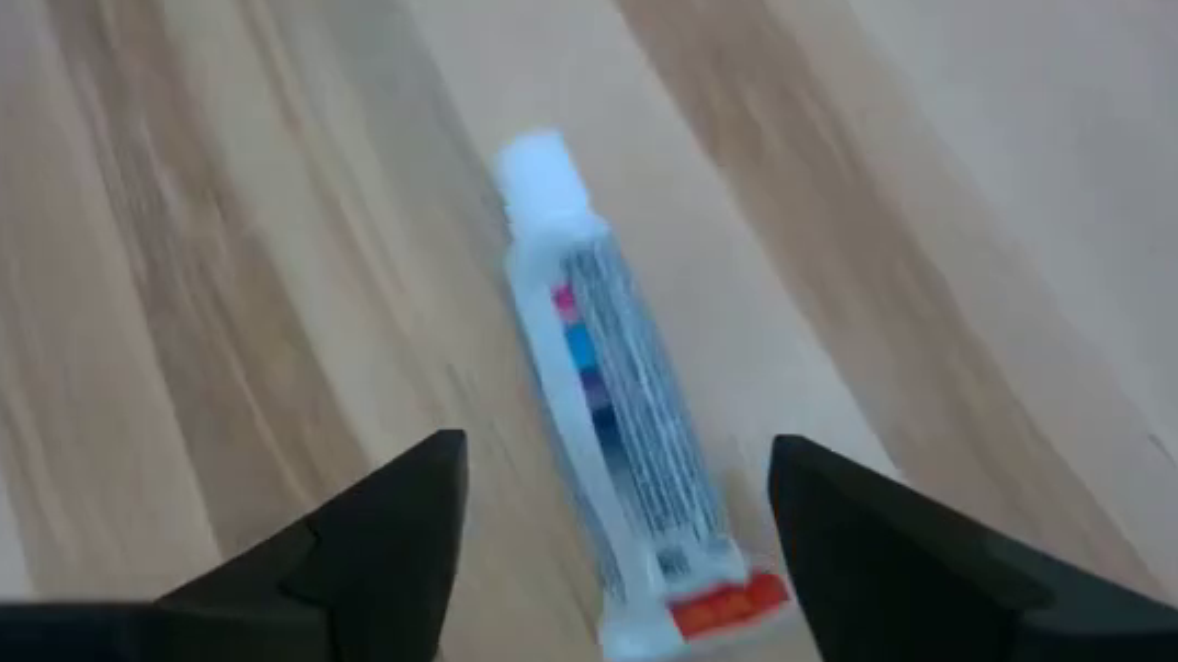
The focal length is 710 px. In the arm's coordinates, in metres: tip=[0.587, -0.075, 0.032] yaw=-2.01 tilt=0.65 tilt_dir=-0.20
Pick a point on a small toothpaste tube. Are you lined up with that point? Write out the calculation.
Small toothpaste tube: at (694, 597)
Going straight down, the gripper lands at: (627, 471)
Error right in the image ≈ 0.010 m
Error up in the image ≈ -0.022 m
Image right, in the arm's axes = (cos(yaw), sin(yaw)) = (cos(-2.01), sin(-2.01)) = (-0.425, -0.905)
Image up, in the arm's axes = (-sin(yaw), cos(yaw)) = (0.905, -0.425)
Move = error right × image right + error up × image up = 0.010 × (-0.425, -0.905) + (-0.022) × (0.905, -0.425) = (-0.024, 0.000) m
Target = tip + move = (0.587, -0.075) + (-0.024, 0.000) = (0.563, -0.075) m
Distance to move = √((-0.024)² + 0.000²) = 0.024 m
Lined up (within 0.02 m)? 0.024 ≥ 0.02, so no
